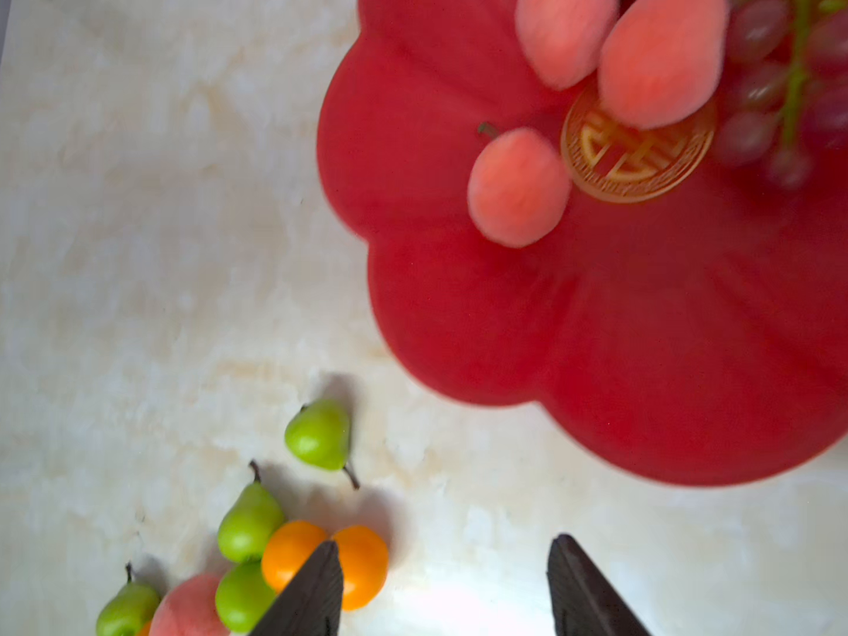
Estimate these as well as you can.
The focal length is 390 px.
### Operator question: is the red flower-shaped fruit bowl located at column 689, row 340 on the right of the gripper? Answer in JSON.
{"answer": true}

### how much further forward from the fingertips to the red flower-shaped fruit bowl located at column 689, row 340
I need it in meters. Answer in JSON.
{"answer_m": 0.064}

